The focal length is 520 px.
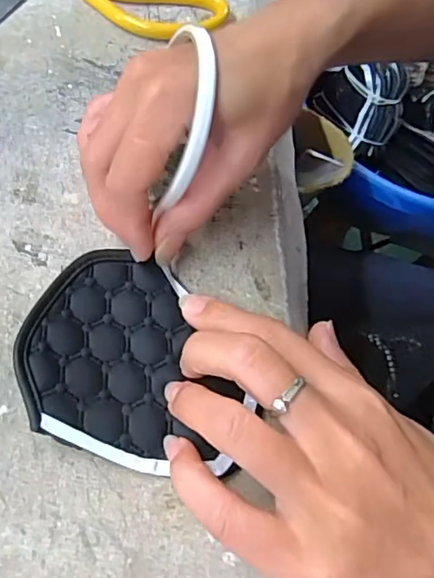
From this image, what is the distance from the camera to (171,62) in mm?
197

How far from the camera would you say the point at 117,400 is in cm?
22.1

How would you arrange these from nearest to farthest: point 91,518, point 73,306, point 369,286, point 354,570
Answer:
1. point 354,570
2. point 91,518
3. point 73,306
4. point 369,286

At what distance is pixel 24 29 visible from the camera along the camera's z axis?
11.84 inches

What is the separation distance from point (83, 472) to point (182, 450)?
39 millimetres

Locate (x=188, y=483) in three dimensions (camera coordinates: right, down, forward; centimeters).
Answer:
(-1.2, 6.3, 19.7)

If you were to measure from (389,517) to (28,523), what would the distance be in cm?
12.0

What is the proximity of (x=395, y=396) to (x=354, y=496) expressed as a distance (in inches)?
7.37

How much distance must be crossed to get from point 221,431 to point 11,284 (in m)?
0.12

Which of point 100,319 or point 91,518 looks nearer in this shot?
point 91,518

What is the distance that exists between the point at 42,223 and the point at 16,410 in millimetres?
88

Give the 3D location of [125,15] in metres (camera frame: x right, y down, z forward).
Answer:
(-0.059, -0.181, 0.315)

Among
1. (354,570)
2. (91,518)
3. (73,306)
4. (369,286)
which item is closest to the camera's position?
(354,570)

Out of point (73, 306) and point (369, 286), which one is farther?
point (369, 286)

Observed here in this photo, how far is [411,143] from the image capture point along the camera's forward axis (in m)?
0.54

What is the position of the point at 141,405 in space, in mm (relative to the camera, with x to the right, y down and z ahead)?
(-33, 45, 225)

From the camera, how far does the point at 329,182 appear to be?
41.0cm

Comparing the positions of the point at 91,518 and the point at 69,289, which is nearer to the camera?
the point at 91,518

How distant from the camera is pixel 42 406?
0.20 metres

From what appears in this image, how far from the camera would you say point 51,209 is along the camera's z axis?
9.98 inches

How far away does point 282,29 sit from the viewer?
21.0 cm

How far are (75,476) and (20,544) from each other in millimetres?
28

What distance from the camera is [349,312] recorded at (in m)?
0.41
